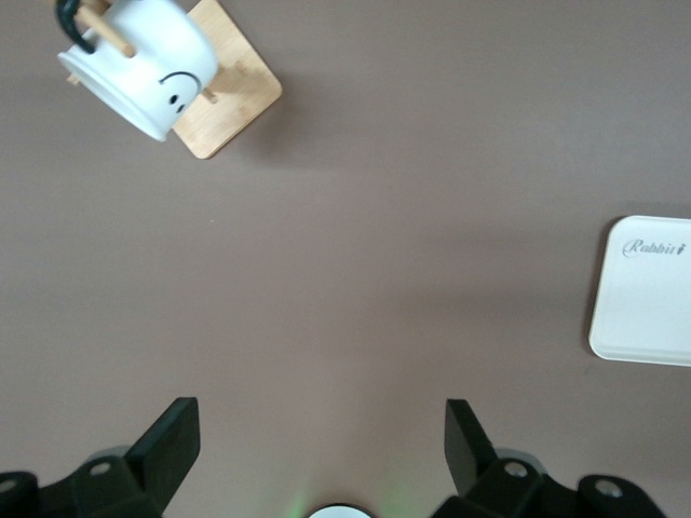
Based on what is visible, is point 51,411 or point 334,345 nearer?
point 334,345

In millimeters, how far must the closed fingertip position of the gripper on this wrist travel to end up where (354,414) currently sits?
554

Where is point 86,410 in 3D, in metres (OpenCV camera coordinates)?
(-0.447, 0.251, 0.707)

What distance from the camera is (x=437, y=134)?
0.597 m

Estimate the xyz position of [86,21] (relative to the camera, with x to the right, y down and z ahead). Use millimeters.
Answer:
(-181, -168, 287)

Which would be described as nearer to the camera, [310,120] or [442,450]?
[310,120]

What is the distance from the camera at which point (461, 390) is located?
2.194 ft

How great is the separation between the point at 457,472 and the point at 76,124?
711 mm

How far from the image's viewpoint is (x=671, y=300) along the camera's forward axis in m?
0.624

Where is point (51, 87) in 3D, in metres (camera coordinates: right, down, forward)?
(-0.437, -0.258, 0.610)

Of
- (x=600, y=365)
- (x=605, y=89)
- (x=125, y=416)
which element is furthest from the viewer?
(x=125, y=416)

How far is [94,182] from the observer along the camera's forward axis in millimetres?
633

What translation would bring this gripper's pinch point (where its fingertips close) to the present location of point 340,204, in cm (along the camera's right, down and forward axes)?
(-0.2, -15.0, 45.8)

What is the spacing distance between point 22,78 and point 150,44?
450 millimetres

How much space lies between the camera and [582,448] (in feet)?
2.225

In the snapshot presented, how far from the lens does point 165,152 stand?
2.034 feet

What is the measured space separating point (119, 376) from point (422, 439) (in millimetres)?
515

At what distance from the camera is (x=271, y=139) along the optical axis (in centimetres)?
60.9

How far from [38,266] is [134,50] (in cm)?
53.8

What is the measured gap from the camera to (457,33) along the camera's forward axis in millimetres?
570

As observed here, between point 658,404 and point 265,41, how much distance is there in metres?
0.814

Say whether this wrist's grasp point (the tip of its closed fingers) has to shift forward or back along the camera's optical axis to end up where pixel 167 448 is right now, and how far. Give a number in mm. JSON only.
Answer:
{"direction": "back", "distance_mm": 40}

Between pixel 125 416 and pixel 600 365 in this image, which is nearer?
pixel 600 365

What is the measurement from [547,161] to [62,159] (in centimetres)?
72.1

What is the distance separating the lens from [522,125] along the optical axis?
58.9cm

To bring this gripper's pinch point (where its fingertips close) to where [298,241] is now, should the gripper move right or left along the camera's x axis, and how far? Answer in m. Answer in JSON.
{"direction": "left", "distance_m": 0.066}

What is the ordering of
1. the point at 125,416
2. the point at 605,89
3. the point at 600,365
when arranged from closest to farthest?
the point at 605,89, the point at 600,365, the point at 125,416
